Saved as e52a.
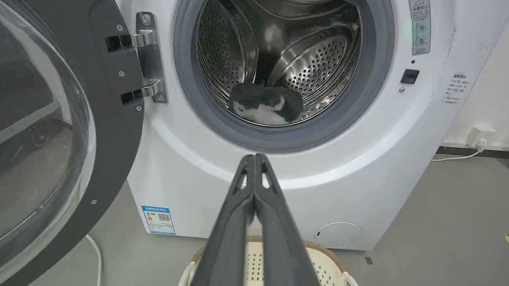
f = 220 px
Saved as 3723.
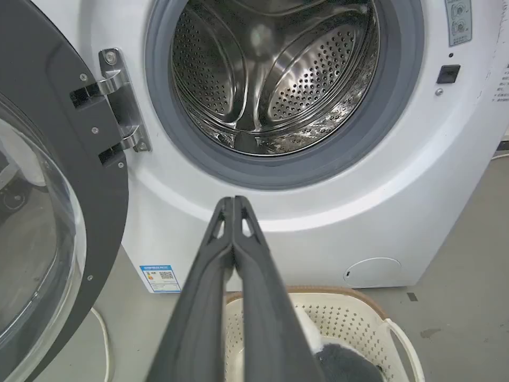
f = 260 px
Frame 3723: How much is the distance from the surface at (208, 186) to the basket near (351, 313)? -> approximately 341 millimeters
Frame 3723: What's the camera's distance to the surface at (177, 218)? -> approximately 445 millimeters
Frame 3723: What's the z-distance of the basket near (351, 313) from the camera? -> approximately 479 millimeters
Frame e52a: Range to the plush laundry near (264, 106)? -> approximately 486 millimeters
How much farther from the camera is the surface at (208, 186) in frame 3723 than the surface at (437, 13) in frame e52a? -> 137 millimeters
